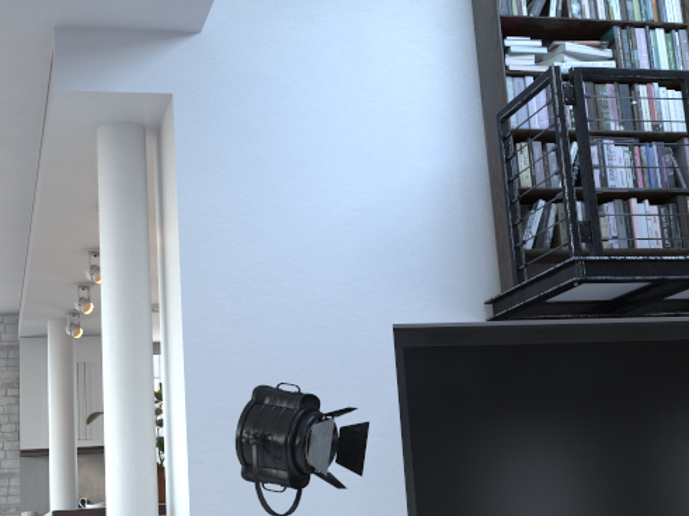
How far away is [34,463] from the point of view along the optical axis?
12140 mm

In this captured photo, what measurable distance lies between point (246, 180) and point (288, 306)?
0.62 metres

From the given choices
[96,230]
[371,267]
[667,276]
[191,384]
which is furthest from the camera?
[96,230]

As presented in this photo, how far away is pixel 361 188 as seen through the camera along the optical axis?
5861 millimetres

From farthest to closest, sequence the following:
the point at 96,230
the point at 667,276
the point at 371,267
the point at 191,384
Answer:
the point at 96,230 > the point at 371,267 > the point at 191,384 > the point at 667,276

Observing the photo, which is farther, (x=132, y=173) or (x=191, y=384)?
(x=132, y=173)

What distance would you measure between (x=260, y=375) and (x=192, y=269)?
1.83 ft

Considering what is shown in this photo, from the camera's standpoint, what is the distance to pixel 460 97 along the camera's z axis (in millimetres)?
6111

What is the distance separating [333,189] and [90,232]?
283 centimetres

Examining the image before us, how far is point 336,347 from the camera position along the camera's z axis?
5.65 m

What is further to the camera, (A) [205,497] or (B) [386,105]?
(B) [386,105]

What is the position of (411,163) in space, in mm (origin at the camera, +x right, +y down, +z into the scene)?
(323, -454, 5958)

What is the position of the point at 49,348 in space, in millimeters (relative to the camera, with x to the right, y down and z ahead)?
(-2642, 811, 11131)

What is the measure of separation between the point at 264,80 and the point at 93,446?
273 inches

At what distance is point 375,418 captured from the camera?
5628 millimetres

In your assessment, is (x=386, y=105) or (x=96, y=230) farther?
(x=96, y=230)

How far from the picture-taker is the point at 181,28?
18.9ft

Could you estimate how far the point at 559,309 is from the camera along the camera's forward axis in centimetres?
594

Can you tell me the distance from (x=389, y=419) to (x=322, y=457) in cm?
106

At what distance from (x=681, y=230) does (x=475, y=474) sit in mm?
1529

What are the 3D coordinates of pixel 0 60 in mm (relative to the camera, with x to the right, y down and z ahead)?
(-1664, -954, 5981)

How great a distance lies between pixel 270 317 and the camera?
560 centimetres

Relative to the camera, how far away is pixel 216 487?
5366 mm
